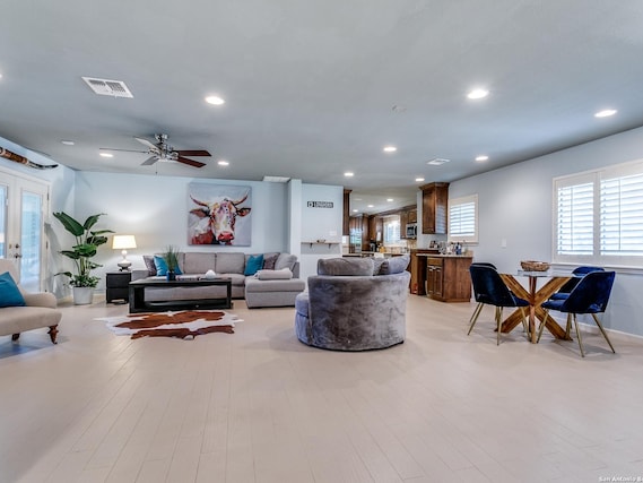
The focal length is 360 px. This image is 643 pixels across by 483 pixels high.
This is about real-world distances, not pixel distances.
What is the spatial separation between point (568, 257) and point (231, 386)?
483 cm

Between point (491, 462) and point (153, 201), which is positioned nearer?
point (491, 462)

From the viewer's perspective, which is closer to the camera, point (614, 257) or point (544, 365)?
point (544, 365)

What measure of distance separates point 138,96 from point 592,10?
3.72 metres

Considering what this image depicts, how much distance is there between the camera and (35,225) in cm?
606

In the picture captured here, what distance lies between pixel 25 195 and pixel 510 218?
7915 millimetres

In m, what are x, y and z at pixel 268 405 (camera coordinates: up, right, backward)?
(-1.11, -0.36, -2.42)

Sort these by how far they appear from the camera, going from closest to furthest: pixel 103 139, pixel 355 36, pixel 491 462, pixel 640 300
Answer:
pixel 491 462
pixel 355 36
pixel 640 300
pixel 103 139

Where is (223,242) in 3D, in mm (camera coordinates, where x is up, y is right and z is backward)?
(-27, -2179, -8002)

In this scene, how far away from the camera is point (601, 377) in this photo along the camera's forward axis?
2932 millimetres

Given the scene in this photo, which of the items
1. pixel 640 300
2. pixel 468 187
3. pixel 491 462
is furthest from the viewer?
pixel 468 187

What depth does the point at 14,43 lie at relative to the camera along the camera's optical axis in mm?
2658

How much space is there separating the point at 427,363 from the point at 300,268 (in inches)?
200

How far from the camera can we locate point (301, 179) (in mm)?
7870

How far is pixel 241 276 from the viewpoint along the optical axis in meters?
7.08

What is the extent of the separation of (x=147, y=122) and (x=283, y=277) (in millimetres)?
3066

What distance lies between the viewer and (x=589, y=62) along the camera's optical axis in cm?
268

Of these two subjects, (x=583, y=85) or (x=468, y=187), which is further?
(x=468, y=187)

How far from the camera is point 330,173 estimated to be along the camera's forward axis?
7.16m

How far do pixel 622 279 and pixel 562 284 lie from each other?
1088mm

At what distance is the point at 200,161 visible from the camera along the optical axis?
6291 mm

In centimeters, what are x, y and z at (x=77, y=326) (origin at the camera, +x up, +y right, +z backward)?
(-111, -320, -479)

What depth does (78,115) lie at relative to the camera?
415 cm
